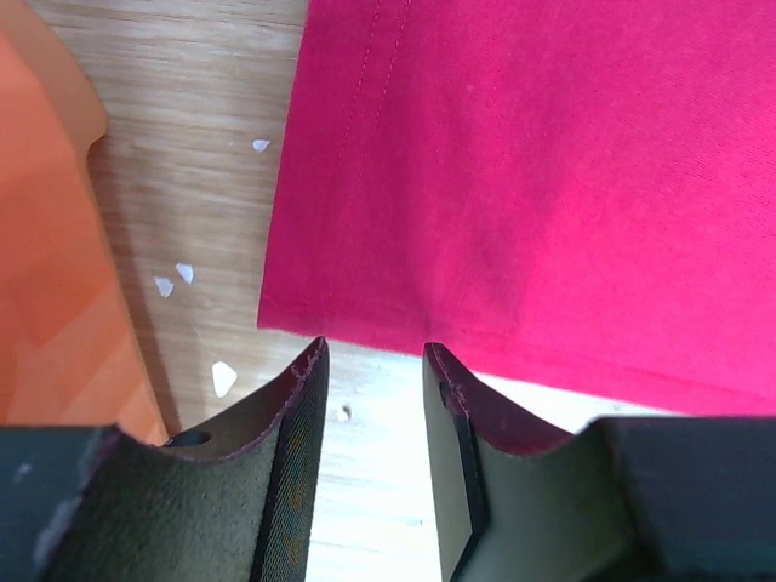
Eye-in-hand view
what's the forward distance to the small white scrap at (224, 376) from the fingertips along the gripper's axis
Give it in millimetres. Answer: 8 millimetres
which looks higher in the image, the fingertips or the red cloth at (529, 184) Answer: the red cloth at (529, 184)
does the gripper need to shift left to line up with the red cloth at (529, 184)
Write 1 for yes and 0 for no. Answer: 0
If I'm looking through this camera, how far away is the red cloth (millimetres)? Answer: 131 millimetres
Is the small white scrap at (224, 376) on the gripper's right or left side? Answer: left
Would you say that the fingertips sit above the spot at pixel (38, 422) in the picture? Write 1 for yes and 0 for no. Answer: 1
